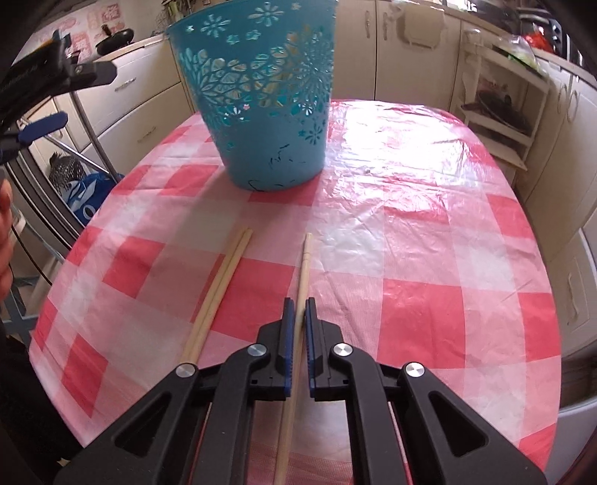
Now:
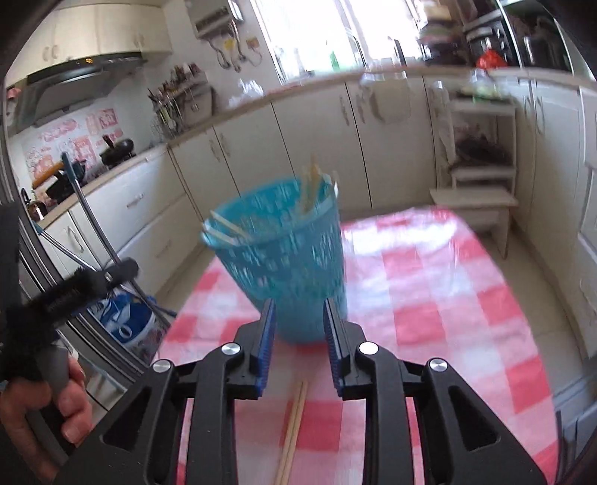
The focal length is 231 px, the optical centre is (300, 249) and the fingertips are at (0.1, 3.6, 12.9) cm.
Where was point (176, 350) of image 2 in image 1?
[117, 203]
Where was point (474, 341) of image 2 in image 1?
[482, 242]
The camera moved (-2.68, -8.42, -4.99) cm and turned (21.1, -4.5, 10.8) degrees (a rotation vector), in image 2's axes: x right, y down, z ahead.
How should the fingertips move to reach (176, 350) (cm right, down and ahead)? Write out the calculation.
In image 1: (117, 203)
Lens distortion: too large to triangulate
Estimated depth: about 28.5 cm
Right of the camera: about -18.6 cm
Down from the camera: about 15.2 cm
Offset = (right, down, depth) - fingertips = (-18.6, 15.2, 28.5) - (0.1, 3.6, 12.9) = (-18.7, 11.6, 15.6) cm
Is that point where the fingertips would close? no
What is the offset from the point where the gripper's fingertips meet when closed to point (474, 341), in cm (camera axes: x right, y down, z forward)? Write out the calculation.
In image 1: (482, 242)
Lens distortion: too large to triangulate
Estimated depth: about 17.9 cm
Right of the camera: about 18.6 cm
Down from the camera: about 9.8 cm
Offset = (right, down, depth) - fingertips = (18.6, 9.8, 17.9) - (0.1, 3.6, 12.9) = (18.5, 6.2, 5.0) cm
Is that point where the fingertips would close? no
